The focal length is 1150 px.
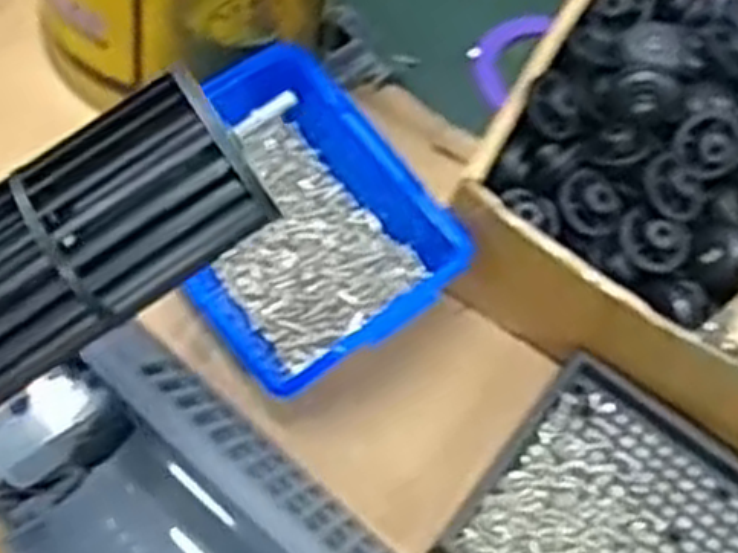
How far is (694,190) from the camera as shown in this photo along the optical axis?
15.49 inches

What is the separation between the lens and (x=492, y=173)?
1.294 feet

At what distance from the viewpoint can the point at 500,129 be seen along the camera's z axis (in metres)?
0.389

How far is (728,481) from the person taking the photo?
40.5cm

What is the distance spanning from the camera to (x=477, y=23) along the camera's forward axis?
19.69 inches

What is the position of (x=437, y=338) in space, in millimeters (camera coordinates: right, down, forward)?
(25, 22, 429)

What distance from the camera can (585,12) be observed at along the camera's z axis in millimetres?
416

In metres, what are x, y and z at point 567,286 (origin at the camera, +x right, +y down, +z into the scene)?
(0.068, 0.003, 0.404)

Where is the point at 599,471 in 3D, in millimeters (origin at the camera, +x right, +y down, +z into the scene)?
(78, 65, 399)

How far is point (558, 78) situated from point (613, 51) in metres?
0.029

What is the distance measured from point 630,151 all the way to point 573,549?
13.3cm

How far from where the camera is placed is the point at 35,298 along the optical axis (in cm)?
25.0

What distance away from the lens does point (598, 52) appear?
0.408 m

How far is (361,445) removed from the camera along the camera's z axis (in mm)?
407
